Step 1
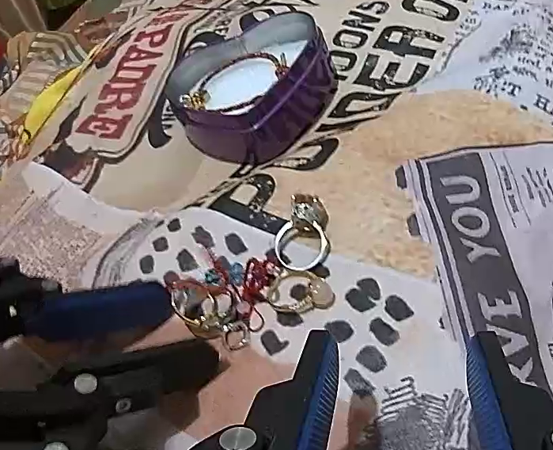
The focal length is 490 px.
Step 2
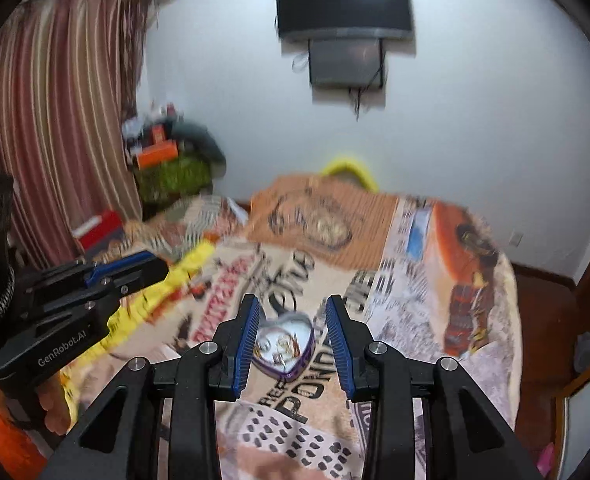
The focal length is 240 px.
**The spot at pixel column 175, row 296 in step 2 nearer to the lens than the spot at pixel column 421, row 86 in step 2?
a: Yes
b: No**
a

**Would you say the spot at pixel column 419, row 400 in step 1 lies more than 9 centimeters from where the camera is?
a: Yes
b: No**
a

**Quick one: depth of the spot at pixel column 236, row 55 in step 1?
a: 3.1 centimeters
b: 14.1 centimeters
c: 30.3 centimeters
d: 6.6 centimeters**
c

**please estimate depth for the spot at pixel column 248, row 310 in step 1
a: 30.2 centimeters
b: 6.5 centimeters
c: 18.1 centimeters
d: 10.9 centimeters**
c

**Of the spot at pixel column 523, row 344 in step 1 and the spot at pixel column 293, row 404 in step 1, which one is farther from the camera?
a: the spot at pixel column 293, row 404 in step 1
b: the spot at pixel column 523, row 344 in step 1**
b

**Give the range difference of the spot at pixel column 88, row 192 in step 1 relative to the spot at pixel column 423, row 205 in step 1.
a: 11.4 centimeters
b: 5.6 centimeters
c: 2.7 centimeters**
a

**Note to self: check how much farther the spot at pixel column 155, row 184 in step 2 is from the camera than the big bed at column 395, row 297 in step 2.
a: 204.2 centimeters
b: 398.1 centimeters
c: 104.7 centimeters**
c

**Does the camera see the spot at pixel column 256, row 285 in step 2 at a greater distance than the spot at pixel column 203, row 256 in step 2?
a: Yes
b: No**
b

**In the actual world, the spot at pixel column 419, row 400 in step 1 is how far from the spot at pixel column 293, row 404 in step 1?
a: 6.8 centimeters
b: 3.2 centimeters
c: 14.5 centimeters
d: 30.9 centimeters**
a

